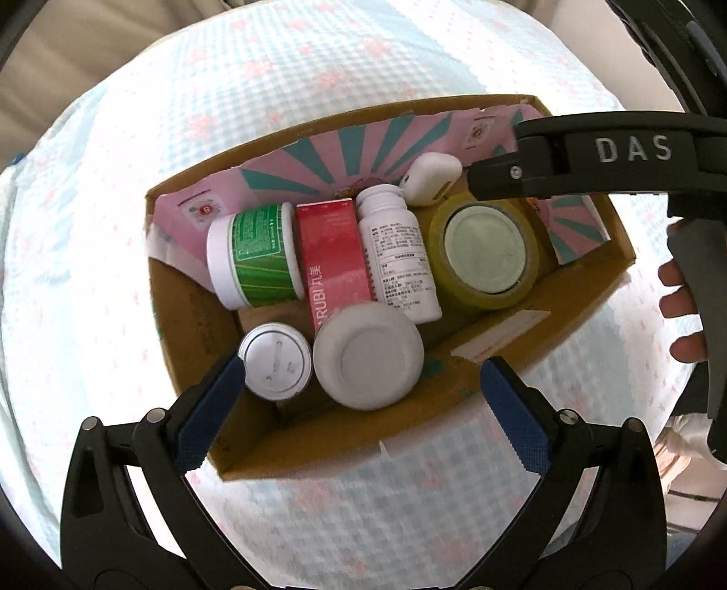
<question>What's the distance from my viewpoint to point (254, 487) in millimeters? Roughly is fine.</question>
<answer>roughly 180 millimeters</answer>
<question>Please report how much more distance separates the camera from point (256, 81) than from point (479, 449). (Unit: millimeters) Roughly is fine.</question>
<answer>roughly 77 millimeters</answer>
<question>Give me the depth of point (379, 198). (Unit: millimeters) Roughly is fine.</question>
<answer>roughly 190 millimeters</answer>
